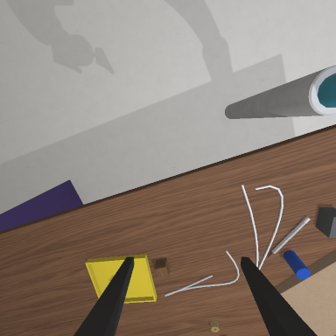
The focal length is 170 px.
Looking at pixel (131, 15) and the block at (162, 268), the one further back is pixel (131, 15).
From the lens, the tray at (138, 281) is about 19.9 in away.
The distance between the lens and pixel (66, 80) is 42.8 in.
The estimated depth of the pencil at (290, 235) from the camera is 15.8 in.
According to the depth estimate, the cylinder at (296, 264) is 15.1 in from the camera.
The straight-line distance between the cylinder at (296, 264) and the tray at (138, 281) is 17.0 in.
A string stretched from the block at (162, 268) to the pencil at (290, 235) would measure 13.4 in.
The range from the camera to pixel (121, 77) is 41.1 in.
